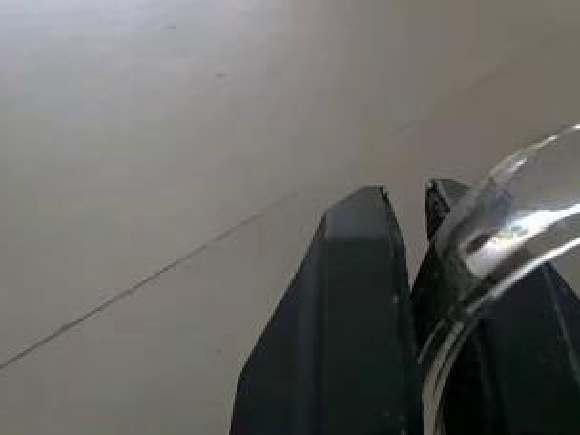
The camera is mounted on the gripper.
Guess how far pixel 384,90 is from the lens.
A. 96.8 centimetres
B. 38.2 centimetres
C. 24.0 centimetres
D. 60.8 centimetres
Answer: C
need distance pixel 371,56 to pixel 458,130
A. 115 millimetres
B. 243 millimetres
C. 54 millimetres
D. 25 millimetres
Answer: C
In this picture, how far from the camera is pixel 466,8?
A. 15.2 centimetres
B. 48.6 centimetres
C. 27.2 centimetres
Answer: C
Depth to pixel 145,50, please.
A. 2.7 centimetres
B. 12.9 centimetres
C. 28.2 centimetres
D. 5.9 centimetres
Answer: C
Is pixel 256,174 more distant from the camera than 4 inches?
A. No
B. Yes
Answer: B
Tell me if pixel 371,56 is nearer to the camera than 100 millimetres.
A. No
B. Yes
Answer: A
